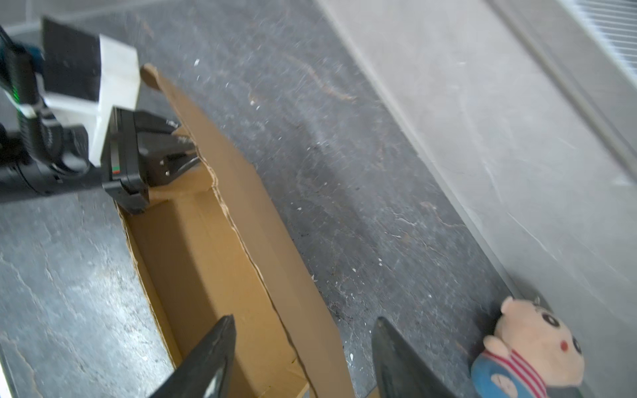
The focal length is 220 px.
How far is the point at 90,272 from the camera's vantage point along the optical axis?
12.21 inches

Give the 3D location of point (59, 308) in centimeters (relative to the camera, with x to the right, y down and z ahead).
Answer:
(-32.0, 13.5, 29.3)

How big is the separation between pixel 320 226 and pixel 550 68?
381 millimetres

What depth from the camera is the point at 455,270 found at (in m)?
0.430

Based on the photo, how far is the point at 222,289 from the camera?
12.97 inches

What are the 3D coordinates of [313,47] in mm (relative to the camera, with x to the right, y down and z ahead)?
(20, -322, 505)

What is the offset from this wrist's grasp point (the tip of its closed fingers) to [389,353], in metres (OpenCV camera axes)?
(0.029, -0.003, -0.021)

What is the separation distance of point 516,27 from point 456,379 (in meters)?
0.513

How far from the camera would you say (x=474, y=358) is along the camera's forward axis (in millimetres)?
392

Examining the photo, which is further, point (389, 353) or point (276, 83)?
point (276, 83)

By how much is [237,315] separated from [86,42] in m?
0.311

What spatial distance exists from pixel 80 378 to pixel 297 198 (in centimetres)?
36.3

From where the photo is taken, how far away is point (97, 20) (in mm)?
416

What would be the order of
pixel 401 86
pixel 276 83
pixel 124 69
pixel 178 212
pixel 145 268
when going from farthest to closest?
pixel 401 86 → pixel 276 83 → pixel 178 212 → pixel 145 268 → pixel 124 69

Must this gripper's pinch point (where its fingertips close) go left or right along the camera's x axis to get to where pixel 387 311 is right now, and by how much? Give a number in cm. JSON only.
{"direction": "right", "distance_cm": 14.3}

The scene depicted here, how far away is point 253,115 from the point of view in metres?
0.428

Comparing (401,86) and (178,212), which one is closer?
(178,212)

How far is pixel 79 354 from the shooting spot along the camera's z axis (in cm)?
28.5

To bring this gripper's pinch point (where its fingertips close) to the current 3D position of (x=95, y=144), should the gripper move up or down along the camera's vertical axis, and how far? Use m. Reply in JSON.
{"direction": "up", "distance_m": 0.093}

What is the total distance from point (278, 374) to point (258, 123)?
38.0 cm

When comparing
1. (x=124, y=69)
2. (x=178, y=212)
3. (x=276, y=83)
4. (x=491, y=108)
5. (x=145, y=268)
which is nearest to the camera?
(x=124, y=69)

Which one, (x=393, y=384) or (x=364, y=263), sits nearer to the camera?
(x=393, y=384)

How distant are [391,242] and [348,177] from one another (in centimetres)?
14.0

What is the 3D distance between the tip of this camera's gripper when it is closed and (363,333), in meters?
0.325

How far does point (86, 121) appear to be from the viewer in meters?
0.173

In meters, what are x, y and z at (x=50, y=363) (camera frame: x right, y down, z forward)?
(-0.315, 0.191, 0.277)

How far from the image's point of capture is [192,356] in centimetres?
7.1
